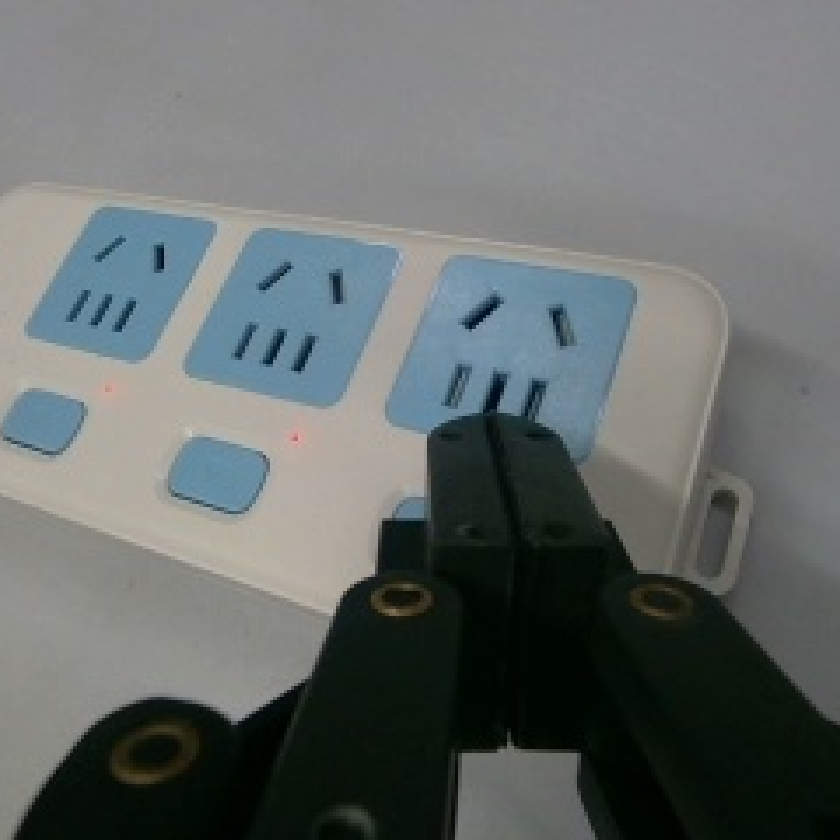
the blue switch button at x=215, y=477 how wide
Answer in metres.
0.011m.
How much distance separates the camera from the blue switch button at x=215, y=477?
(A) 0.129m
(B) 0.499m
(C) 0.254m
A
